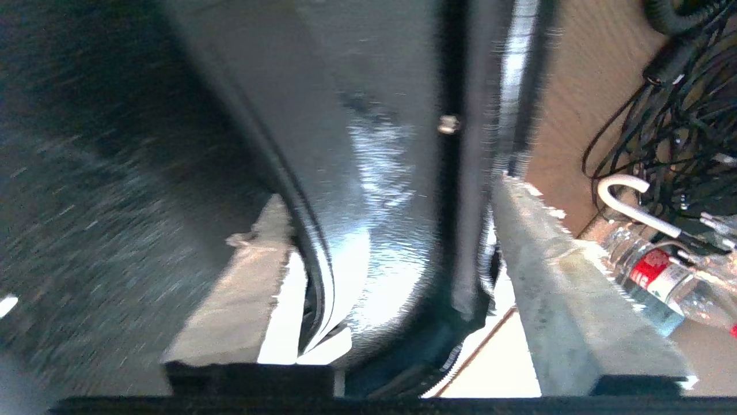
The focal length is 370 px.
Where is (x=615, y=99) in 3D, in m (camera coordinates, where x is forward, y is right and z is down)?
(0.426, 0.285, -0.128)

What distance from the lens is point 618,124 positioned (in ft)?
1.502

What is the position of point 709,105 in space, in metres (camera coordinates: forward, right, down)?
(0.468, 0.433, -0.133)

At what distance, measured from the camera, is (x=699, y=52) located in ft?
1.351

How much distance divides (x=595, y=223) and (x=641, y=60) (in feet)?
0.846

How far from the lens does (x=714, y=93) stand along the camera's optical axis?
0.460 metres

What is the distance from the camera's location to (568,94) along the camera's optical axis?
386 millimetres

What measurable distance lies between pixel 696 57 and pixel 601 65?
0.132m

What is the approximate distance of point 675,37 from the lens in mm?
404

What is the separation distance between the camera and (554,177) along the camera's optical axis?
459 millimetres

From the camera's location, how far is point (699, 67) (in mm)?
424

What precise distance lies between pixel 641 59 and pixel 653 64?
0.93 inches

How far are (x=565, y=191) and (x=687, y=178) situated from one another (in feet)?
0.650

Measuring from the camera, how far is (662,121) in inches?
18.29

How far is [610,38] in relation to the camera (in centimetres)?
36.8

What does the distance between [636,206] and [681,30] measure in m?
0.236

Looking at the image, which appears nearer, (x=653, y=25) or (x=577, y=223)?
(x=653, y=25)

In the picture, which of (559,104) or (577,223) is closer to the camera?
(559,104)

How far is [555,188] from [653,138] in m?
0.146

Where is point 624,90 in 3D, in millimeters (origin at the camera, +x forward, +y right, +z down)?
(424, 294, -138)
